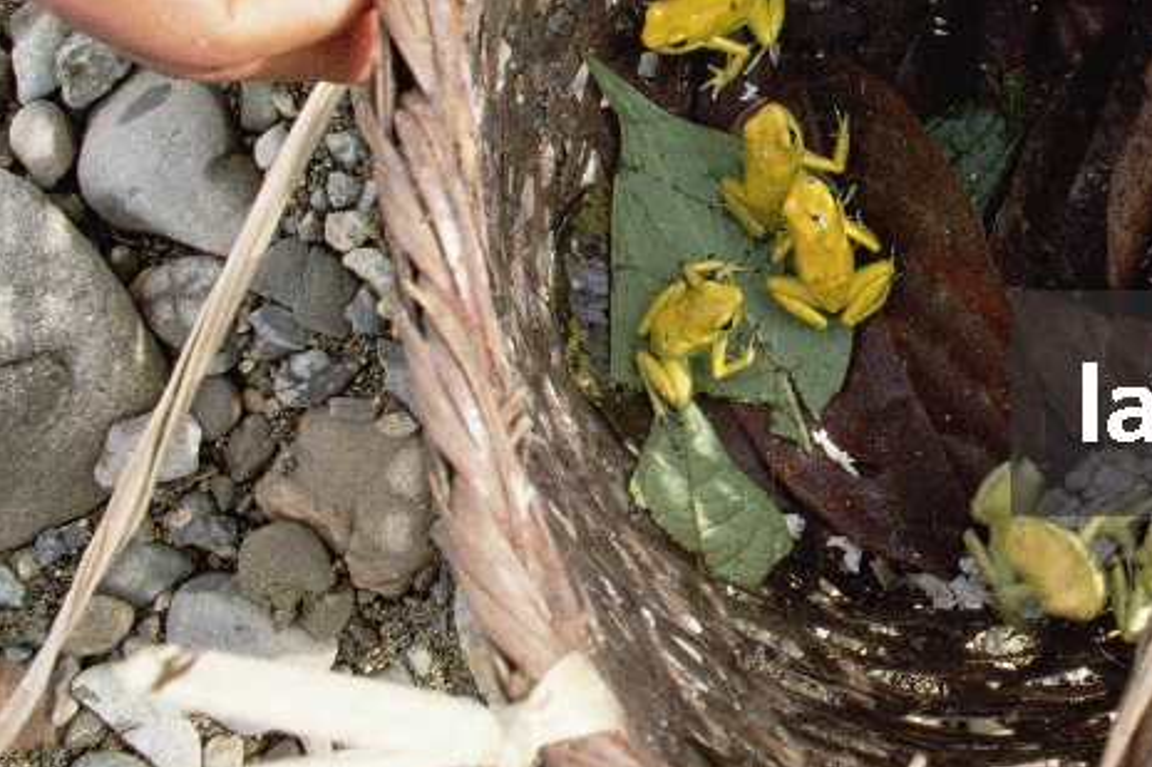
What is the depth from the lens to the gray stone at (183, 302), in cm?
78.7
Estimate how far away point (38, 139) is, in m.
0.79
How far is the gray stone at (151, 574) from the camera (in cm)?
77.8
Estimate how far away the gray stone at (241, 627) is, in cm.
77.5
